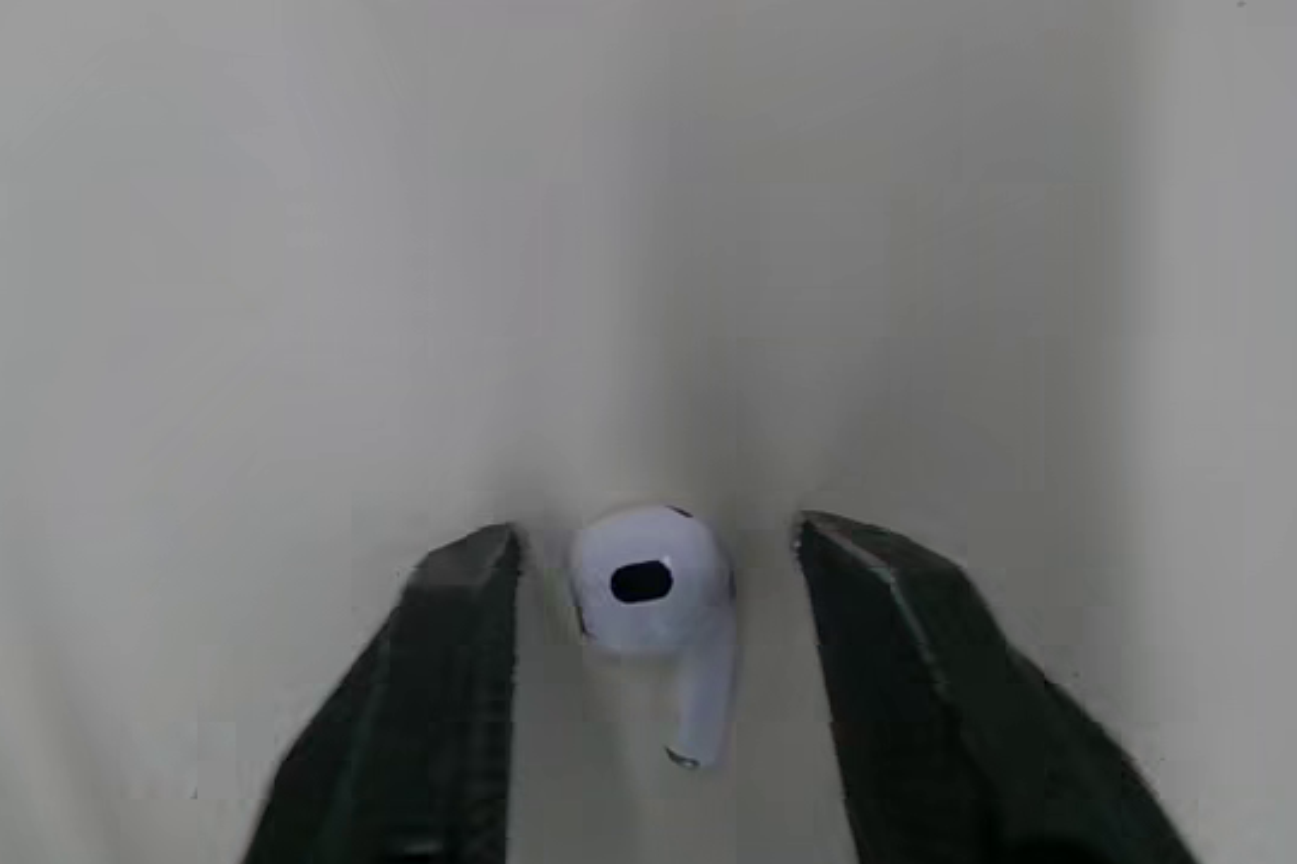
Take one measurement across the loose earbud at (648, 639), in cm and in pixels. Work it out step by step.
Real size: about 1.5 cm
Opposite edges: (597, 645), (735, 629)
Size in the image = sqrt((735 - 597)^2 + (645 - 629)^2) = 139 px
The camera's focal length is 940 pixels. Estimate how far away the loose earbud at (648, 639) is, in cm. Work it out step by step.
Depth = focal length * real size / size in the image = 940 * 1.5 / 139 = 10.1 cm
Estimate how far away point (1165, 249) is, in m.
0.094
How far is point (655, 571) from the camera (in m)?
0.100
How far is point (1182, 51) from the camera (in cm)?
9.0
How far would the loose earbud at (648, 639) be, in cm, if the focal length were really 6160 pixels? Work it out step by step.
Depth = focal length * real size / size in the image = 6160 * 1.5 / 139 = 66.5 cm
